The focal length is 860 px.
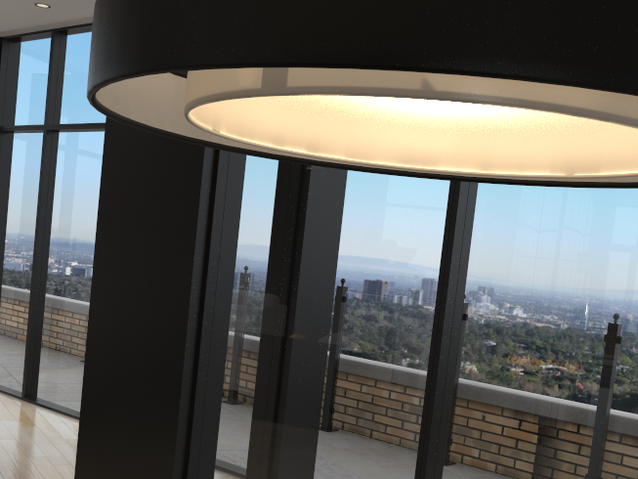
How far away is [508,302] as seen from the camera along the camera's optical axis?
2684mm

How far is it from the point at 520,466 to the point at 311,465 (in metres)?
0.83

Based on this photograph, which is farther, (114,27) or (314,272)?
(314,272)

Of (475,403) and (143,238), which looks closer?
(475,403)

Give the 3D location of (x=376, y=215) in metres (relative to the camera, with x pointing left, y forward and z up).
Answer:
(-0.20, 3.02, 0.08)

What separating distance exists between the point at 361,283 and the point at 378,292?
0.27 feet

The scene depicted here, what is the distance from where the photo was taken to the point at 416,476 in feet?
9.08

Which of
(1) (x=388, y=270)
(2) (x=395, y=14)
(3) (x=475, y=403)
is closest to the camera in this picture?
(2) (x=395, y=14)

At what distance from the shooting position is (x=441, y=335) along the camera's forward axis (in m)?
2.76

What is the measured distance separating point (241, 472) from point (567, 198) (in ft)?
5.35

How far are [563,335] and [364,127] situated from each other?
6.76 ft

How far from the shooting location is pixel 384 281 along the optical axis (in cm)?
298

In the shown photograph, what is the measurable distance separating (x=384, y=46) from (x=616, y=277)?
221 centimetres

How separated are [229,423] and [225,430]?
1.4 inches

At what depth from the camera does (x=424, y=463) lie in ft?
9.03

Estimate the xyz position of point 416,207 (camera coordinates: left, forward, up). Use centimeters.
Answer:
(-32, 292, 10)

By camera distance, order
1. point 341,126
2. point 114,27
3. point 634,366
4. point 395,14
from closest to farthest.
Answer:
point 395,14 → point 114,27 → point 341,126 → point 634,366

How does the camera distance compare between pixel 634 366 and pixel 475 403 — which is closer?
pixel 634 366

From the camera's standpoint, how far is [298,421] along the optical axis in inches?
125

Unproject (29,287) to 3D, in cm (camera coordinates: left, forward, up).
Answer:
(218, 641, -36)

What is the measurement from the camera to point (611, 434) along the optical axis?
2450 mm

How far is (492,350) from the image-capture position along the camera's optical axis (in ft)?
8.86

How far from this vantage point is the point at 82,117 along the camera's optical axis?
6120mm
